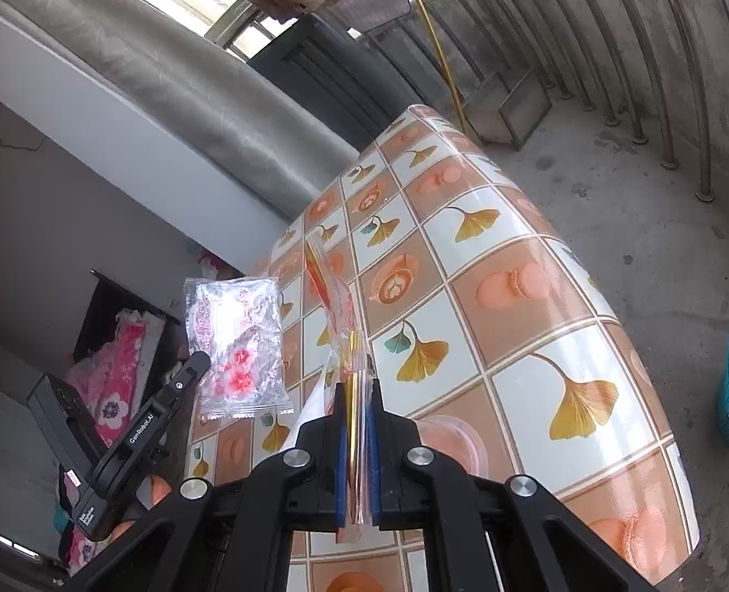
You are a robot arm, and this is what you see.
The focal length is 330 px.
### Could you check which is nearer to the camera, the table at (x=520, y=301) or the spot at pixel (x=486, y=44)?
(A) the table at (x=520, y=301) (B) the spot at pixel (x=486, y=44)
(A)

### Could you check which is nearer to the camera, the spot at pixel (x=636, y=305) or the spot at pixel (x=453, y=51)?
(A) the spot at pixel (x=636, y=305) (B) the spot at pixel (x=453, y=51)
(A)

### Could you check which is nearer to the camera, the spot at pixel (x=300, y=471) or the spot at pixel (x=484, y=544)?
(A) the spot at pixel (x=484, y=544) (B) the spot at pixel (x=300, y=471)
(A)

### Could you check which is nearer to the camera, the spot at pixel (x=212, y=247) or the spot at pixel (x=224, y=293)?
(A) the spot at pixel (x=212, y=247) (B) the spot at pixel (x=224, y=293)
(B)

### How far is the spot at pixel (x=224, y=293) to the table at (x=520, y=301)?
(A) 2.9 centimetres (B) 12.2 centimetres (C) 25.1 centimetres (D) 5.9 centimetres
(C)

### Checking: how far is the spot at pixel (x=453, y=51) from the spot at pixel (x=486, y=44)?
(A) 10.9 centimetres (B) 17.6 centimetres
(B)

